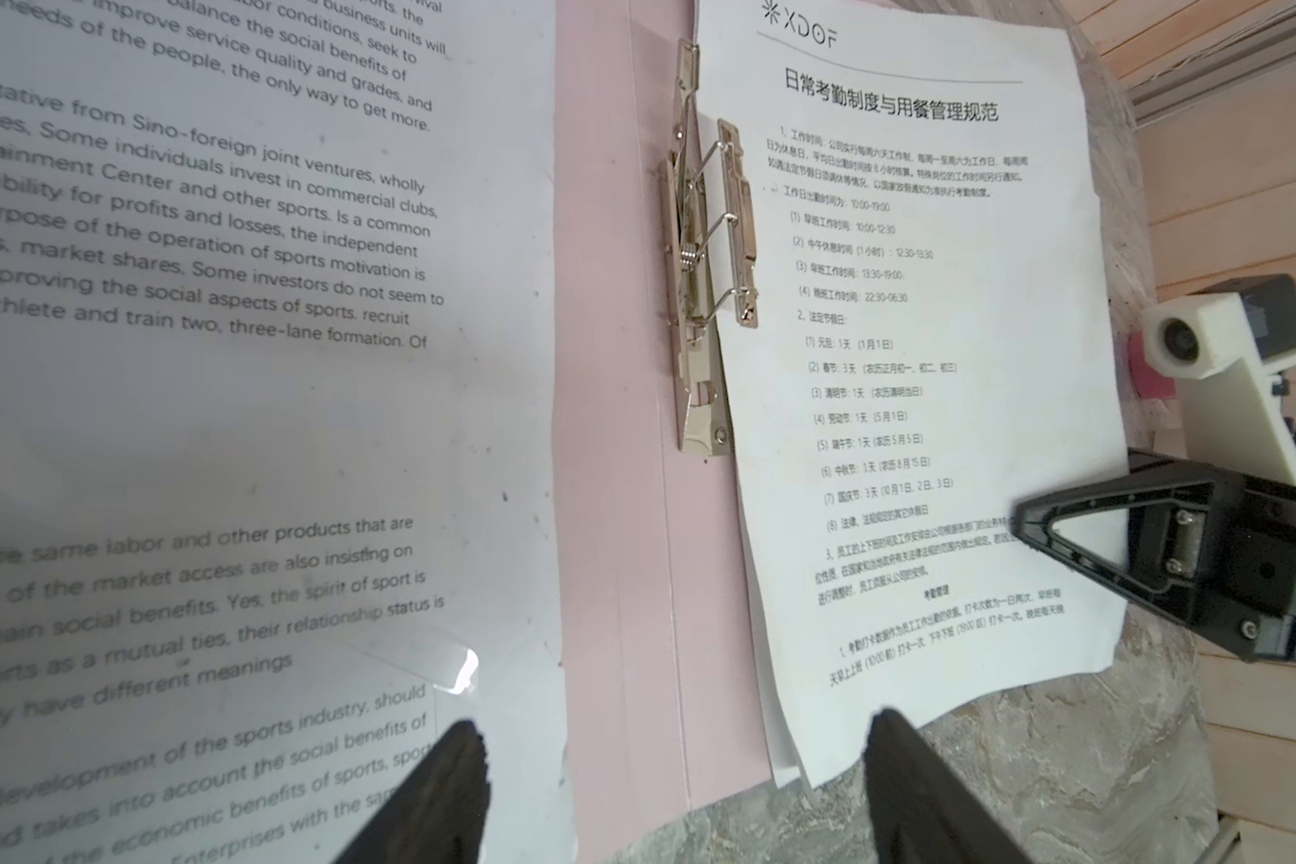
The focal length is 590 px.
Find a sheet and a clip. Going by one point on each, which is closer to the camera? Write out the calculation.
Sheet: pixel (922, 396), depth ~ 27.0 cm
Clip: pixel (694, 194), depth ~ 20.7 cm
Depths: 20.7 < 27.0
Closer to the camera: clip
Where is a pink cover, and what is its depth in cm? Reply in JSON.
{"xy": [659, 666], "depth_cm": 18.6}
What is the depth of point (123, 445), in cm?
11.6
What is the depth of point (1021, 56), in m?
0.35
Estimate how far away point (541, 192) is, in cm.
17.8
